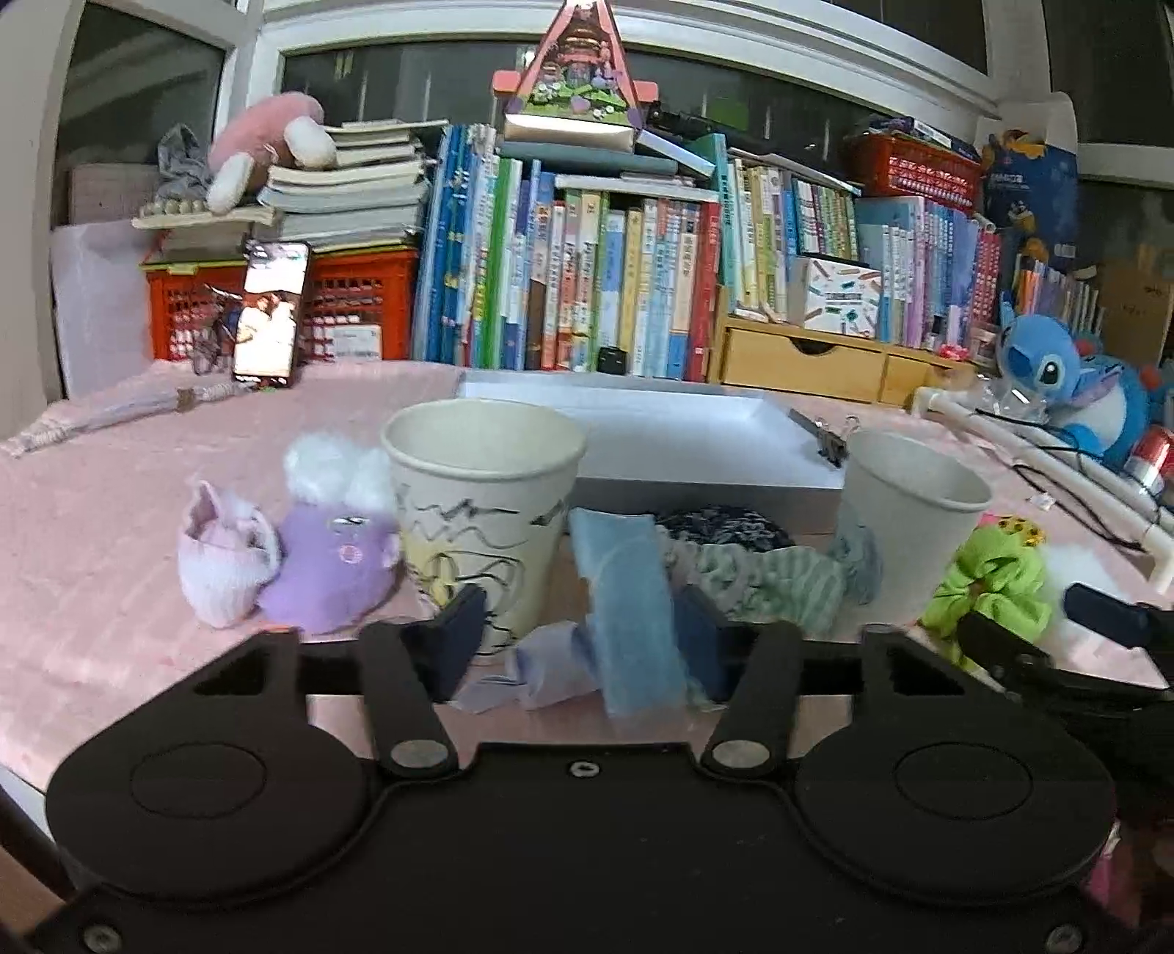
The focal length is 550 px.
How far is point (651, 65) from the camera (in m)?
0.707
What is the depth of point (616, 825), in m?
0.048
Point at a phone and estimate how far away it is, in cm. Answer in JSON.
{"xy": [266, 326], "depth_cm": 50.2}
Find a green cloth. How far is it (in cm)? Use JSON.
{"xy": [996, 574], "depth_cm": 21.1}
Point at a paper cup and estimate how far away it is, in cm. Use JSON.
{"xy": [483, 475], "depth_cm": 16.5}
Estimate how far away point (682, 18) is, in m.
0.630
